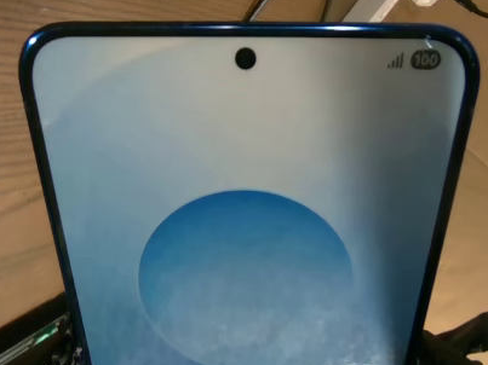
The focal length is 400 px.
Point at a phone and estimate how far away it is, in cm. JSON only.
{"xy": [251, 145], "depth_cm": 6.8}
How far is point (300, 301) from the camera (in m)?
0.080
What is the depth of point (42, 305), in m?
0.386
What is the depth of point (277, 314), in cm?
8.1
